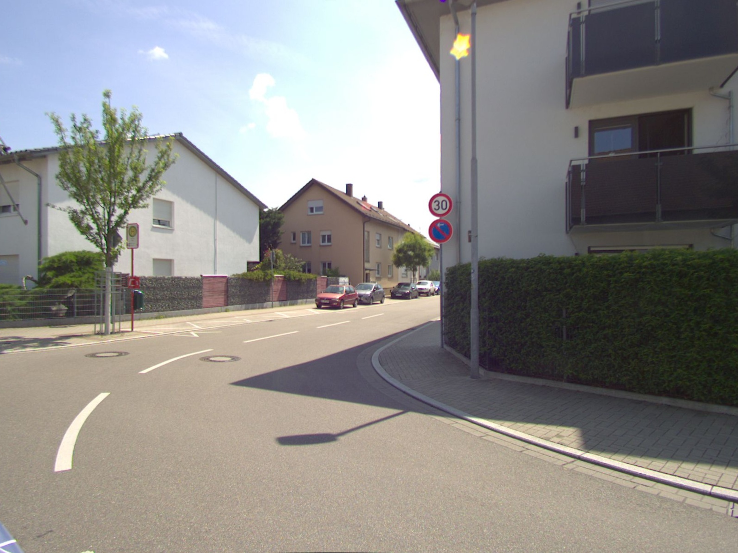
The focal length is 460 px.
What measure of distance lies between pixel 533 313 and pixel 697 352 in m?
2.10

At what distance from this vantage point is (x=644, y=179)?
346 inches

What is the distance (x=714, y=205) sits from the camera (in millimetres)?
8479

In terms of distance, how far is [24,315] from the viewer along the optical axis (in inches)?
577

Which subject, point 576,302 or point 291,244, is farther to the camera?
point 291,244

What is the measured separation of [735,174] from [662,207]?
1.15 m

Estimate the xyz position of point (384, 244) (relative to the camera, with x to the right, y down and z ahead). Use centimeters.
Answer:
(144, -309, 4576)

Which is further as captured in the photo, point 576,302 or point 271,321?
point 271,321

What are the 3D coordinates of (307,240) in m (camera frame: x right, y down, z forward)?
(-5.72, -3.23, 42.31)

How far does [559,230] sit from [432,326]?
782cm

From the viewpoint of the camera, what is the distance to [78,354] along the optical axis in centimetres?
955

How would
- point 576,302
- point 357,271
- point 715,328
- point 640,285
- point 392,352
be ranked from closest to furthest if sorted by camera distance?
point 715,328 < point 640,285 < point 576,302 < point 392,352 < point 357,271

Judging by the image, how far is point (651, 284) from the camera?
20.9 ft

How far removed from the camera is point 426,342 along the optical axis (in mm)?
12870

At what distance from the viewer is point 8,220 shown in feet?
57.2

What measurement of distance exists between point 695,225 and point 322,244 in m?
33.8

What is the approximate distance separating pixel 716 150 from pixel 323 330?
37.5 ft

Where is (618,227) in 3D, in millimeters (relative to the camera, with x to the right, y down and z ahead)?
(5060, -968, 9820)

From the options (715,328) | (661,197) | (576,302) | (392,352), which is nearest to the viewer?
(715,328)

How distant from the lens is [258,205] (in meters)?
29.5

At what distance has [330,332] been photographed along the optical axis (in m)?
15.5

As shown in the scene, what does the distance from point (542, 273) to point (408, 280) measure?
46931 millimetres

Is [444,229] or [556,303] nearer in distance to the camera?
[556,303]
